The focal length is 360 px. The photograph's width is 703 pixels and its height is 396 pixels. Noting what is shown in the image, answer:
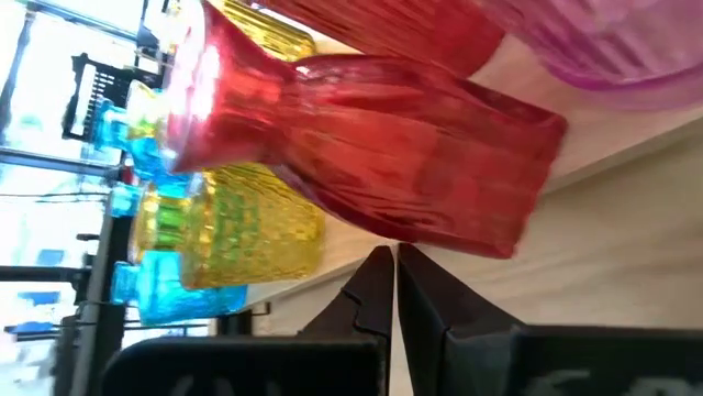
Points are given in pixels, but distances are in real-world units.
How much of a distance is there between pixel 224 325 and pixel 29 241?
112.01 inches

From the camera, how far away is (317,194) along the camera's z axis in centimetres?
10.4

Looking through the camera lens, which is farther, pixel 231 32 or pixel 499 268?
pixel 499 268

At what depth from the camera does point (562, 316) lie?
0.151 m

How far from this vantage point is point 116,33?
105.79 inches

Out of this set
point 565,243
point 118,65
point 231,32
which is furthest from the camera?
point 118,65

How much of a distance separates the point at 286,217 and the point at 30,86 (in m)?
3.438

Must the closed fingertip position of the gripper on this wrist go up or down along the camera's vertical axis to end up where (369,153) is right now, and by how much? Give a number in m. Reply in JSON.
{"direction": "up", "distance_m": 0.032}

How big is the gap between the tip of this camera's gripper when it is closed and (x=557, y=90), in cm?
8.0

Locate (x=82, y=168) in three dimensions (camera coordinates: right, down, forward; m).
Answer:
(-2.146, -0.226, 2.738)

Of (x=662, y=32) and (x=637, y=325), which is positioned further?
(x=637, y=325)

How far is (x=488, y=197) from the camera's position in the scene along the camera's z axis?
0.116 metres

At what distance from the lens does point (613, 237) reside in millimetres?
140

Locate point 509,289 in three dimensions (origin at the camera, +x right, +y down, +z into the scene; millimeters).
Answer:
(72, 44, 171)

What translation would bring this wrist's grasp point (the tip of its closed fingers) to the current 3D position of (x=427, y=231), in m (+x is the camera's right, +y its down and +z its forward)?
(0.011, -0.008, 0.002)

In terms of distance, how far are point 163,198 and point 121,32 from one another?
10.748ft

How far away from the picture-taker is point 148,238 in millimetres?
187

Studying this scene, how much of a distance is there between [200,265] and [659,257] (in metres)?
0.202

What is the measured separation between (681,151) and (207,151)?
16.0cm

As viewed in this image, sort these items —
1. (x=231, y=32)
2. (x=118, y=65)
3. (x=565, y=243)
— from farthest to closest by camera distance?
(x=118, y=65)
(x=565, y=243)
(x=231, y=32)

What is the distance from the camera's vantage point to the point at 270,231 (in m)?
0.208

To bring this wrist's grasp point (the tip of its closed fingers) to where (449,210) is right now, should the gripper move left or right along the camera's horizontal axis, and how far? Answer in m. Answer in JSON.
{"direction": "right", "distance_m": 0.018}

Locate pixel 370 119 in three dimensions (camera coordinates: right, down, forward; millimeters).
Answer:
(3, -23, 104)

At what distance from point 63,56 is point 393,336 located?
11.562 ft

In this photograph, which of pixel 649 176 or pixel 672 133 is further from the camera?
pixel 649 176

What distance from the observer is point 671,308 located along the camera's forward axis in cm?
12.3

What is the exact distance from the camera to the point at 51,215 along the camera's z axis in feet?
8.223
